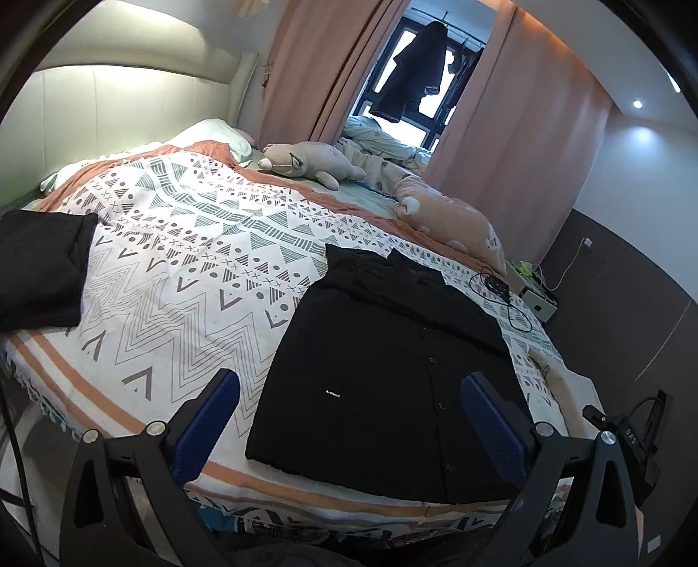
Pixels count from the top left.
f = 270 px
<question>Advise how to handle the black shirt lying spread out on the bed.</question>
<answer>grip it by the edges and keep it flat</answer>
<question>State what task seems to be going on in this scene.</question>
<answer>A two-armed robot or a pair of grippers seems to be folding a black shirt on a bed.</answer>
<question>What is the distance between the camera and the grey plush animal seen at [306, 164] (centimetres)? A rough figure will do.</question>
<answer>It's about 115 cm away.</answer>
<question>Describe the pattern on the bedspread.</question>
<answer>geometric zigzags, triangles and dots</answer>
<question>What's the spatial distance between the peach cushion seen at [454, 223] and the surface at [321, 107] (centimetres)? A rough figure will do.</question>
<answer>roughly 106 cm</answer>
